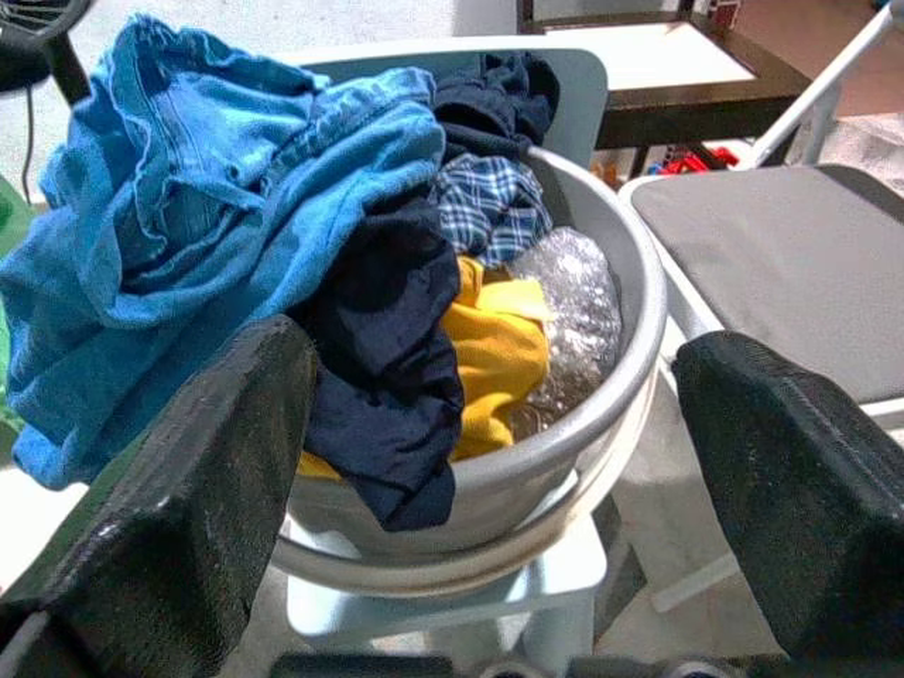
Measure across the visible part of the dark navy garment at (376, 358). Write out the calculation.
Physical size ≈ 13.2 cm
Opposite edges: (371, 214), (382, 524)
Size in the image = √((382 − 371)² + (524 − 214)²) = 310 px
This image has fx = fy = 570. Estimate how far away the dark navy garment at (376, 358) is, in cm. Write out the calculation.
Distance = focal length × physical size / size in the image = 570 × 13.2 / 310 = 24.3 cm
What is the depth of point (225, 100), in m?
0.266
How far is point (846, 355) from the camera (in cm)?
55.3
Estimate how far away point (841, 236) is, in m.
0.695
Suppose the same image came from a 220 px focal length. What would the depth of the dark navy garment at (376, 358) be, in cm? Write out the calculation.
Distance = focal length × physical size / size in the image = 220 × 13.2 / 310 = 9.4 cm
